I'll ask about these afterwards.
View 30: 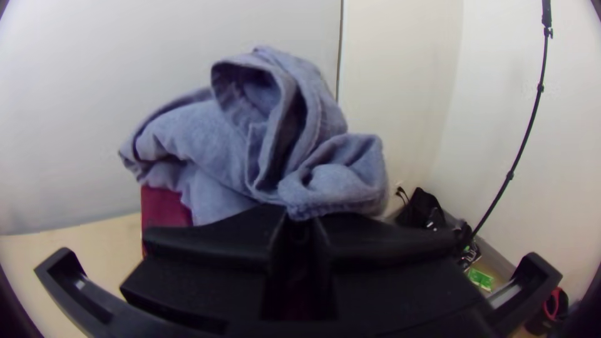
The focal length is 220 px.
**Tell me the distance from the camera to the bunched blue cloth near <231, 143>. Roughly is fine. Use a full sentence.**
Judging by eye, the bunched blue cloth near <231, 143> is 11 centimetres from the camera.

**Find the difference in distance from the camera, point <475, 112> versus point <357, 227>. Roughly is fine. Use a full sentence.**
The front-to-back separation from point <357, 227> back to point <475, 112> is 92 centimetres.

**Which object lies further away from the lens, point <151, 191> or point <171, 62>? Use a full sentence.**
Of point <151, 191> and point <171, 62>, the more distant from the viewpoint is point <171, 62>.

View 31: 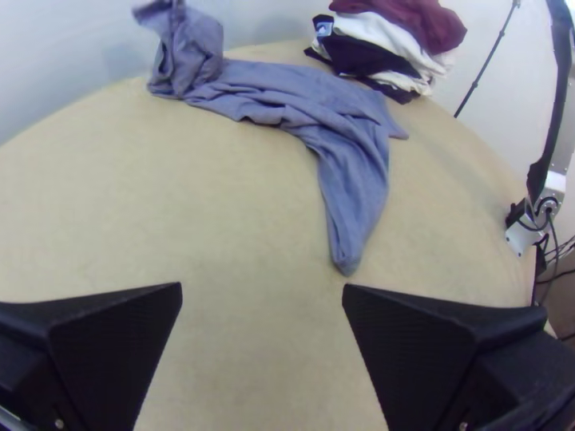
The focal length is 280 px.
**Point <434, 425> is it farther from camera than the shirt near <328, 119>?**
No

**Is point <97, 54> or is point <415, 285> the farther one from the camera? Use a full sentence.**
Of point <97, 54> and point <415, 285>, the more remote from the camera is point <97, 54>.

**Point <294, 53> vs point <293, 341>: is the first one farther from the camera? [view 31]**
Yes

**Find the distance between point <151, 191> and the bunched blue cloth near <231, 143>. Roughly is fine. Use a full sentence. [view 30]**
Measured in 3D, the distance from point <151, 191> to the bunched blue cloth near <231, 143> is 10 centimetres.

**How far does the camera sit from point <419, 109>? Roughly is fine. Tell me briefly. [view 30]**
Point <419, 109> lies at roughly 93 centimetres from the camera.

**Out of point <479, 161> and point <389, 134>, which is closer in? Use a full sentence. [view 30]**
Between point <479, 161> and point <389, 134>, the one closer to the camera is point <389, 134>.

